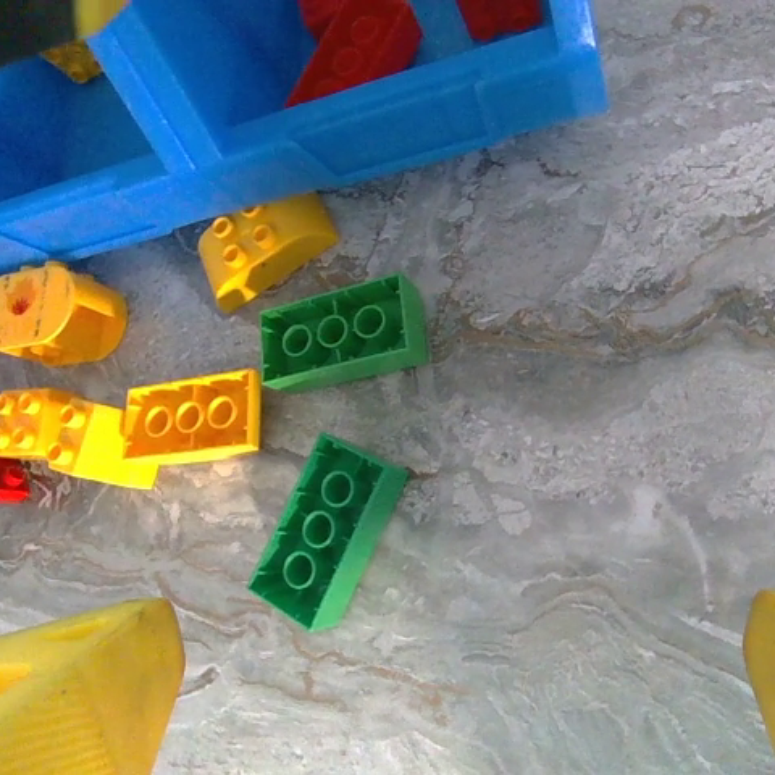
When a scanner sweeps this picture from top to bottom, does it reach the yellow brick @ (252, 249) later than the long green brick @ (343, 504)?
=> no
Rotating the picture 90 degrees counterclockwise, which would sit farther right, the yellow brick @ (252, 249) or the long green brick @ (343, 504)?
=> the long green brick
